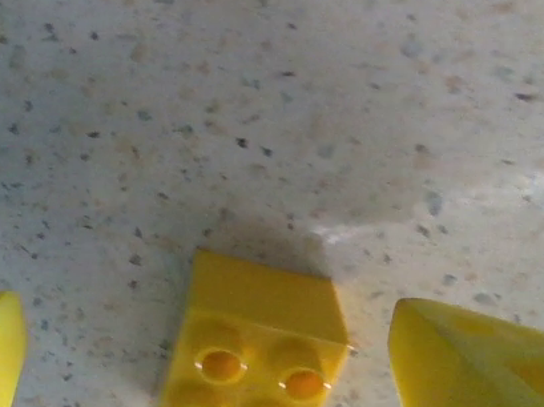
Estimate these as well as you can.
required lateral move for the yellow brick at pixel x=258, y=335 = right
